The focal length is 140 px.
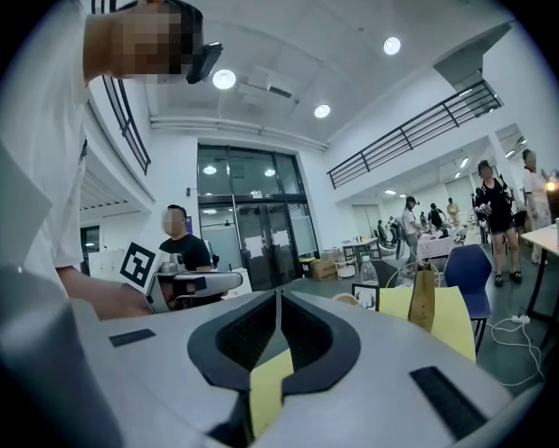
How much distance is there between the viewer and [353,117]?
3827mm

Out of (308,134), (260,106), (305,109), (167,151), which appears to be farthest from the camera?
(308,134)

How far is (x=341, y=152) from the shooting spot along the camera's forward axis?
14.980 feet

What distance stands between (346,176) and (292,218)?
8.456ft

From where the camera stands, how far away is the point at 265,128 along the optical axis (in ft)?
11.896

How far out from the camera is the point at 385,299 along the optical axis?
66.4 centimetres

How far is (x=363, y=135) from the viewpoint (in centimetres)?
373.6

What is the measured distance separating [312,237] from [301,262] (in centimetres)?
98.7

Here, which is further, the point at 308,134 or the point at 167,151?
the point at 308,134

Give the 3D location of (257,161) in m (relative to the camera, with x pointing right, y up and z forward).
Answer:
(-0.724, 2.038, 4.208)

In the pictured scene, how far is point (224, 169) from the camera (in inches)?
142.78

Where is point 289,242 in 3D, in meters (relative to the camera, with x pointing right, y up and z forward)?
(0.309, -0.541, 4.044)

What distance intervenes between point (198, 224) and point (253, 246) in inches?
57.99

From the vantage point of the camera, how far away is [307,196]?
4567 mm

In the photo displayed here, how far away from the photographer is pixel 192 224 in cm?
268.8

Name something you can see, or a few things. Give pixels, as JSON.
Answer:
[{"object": "table", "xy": [453, 320]}]

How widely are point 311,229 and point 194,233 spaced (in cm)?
347.1

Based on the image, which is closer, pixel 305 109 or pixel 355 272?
pixel 355 272
